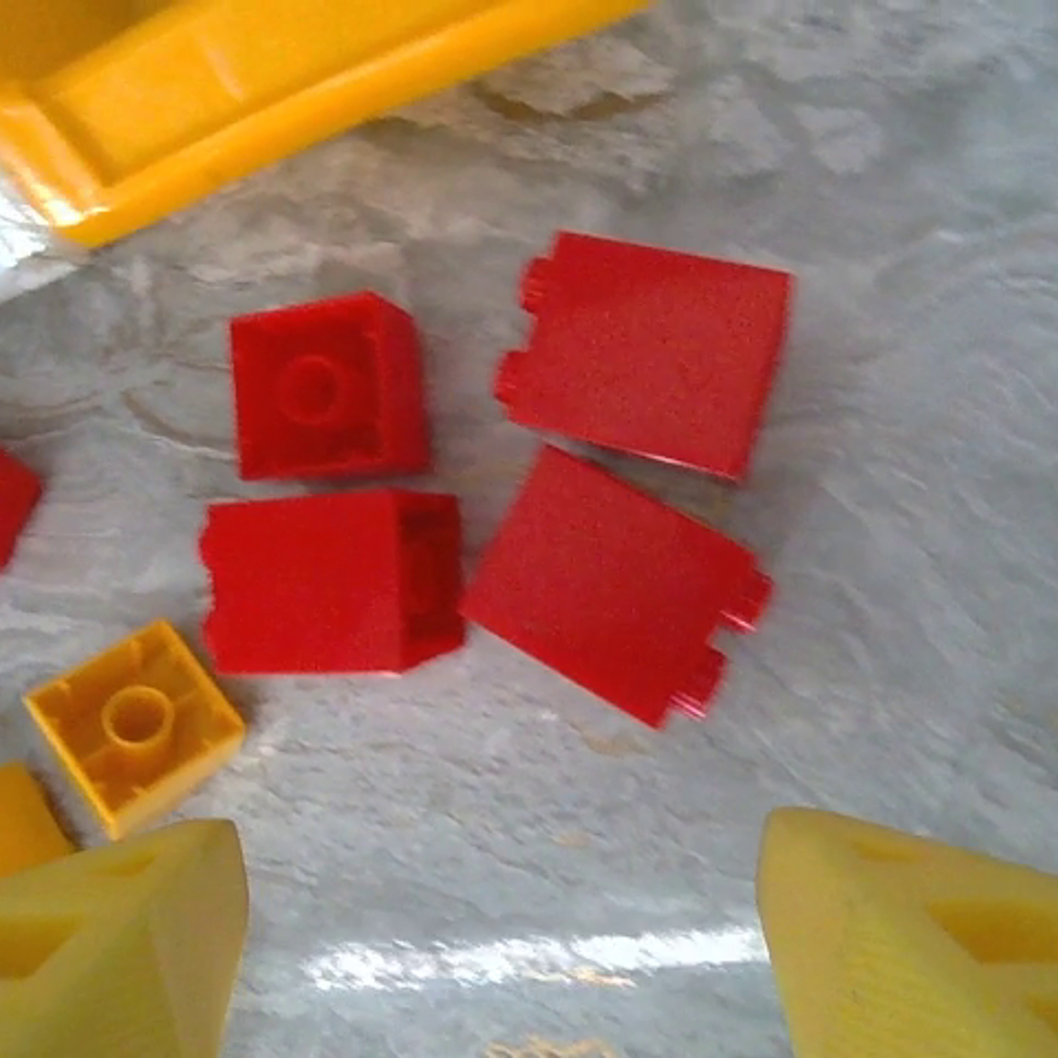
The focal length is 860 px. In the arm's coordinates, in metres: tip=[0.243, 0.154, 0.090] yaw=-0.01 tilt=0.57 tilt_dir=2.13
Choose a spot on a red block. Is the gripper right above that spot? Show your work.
Red block: pixel (609, 585)
Spot straight below the gripper: (630, 724)
Offset right in the image: about 0.003 m
Offset up in the image: about 0.028 m
Image right, in the arm's axes = (cos(yaw), sin(yaw)) = (cos(-0.01), sin(-0.01)) = (1.000, -0.010)
Image up, in the arm's axes = (-sin(yaw), cos(yaw)) = (0.010, 1.000)
Move = offset right * image right + offset up * image up = 0.003 * (1.000, -0.010) + 0.028 * (0.010, 1.000) = (0.003, 0.028) m
Goal = tip + move = (0.243, 0.154) + (0.003, 0.028) = (0.246, 0.182) m
Length of the move = sqrt(0.003^2 + 0.028^2) = 0.028 m
Lined up (within 0.02 m)? 0.028 >= 0.02, so no
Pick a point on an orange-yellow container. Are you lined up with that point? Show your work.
Orange-yellow container: pixel (120, 109)
Spot straight below the gripper: (630, 724)
Offset right in the image: about -0.078 m
Offset up in the image: about 0.112 m
Image right, in the arm's axes = (cos(yaw), sin(yaw)) = (cos(-0.01), sin(-0.01)) = (1.000, -0.010)
Image up, in the arm's axes = (-sin(yaw), cos(yaw)) = (0.010, 1.000)
Move = offset right * image right + offset up * image up = -0.078 * (1.000, -0.010) + 0.112 * (0.010, 1.000) = (-0.077, 0.113) m
Goal = tip + move = (0.243, 0.154) + (-0.077, 0.113) = (0.166, 0.267) m
Length of the move = sqrt((-0.077)^2 + 0.113^2) = 0.137 m
Lined up (within 0.02 m)? 0.137 >= 0.02, so no
